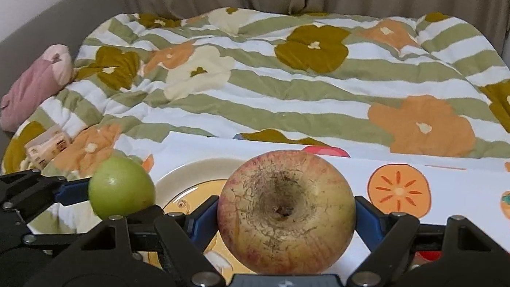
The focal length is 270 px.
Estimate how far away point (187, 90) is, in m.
0.818
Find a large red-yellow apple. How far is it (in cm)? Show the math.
Pixel: (287, 206)
Edges: (217, 212), (355, 212)
Size in the image = 355 − 217 = 138 px
Real size ≈ 6.2 cm
Distance from the camera = focal length × real size / size in the image = 270 × 6.2 / 138 = 12.1 cm
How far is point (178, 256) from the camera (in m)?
0.066
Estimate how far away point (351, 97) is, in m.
0.712
